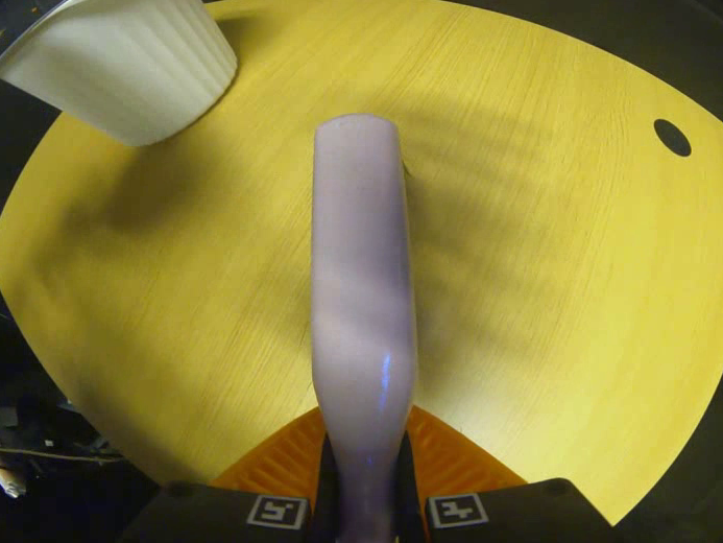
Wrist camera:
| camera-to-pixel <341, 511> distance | 0.090 metres |
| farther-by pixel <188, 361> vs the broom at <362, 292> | 0.090 metres |
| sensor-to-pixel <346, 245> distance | 0.106 metres |
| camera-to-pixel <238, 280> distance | 0.191 metres |
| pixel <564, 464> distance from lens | 0.155 metres |
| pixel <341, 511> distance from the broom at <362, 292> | 0.091 metres |
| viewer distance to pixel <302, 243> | 0.189 metres |
